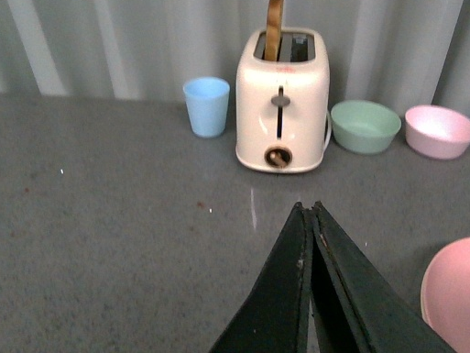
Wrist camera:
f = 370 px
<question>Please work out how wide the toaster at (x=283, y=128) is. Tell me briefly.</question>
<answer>Around 12.3 centimeters, I'd say.</answer>
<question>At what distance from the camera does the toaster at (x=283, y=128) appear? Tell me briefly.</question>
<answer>49.4 centimeters, roughly.</answer>
